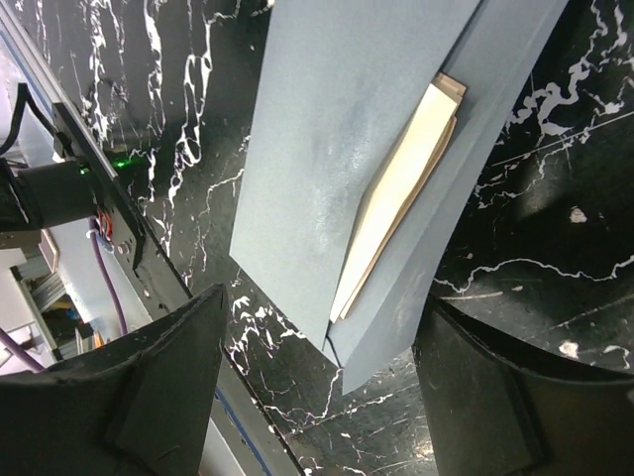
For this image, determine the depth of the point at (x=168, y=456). 9.1 centimetres.
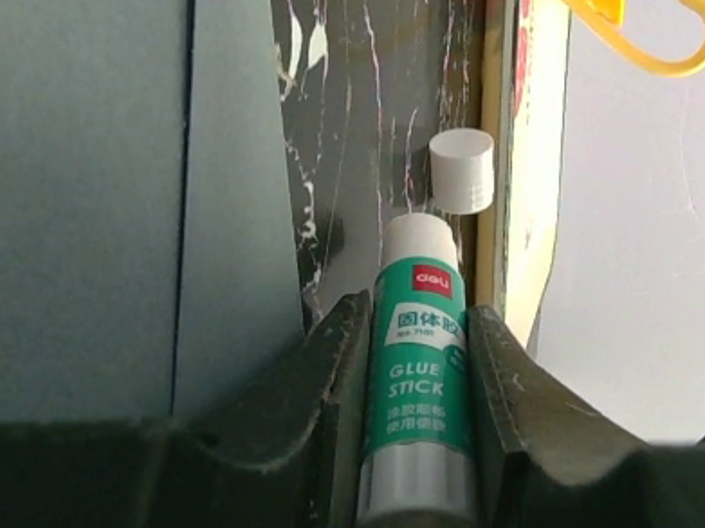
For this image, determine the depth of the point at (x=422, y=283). 14.0 centimetres.
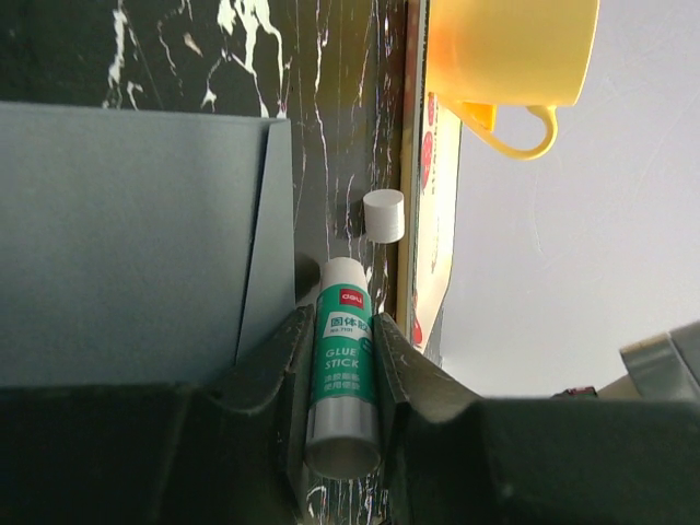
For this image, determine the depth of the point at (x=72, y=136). 6.4 centimetres.
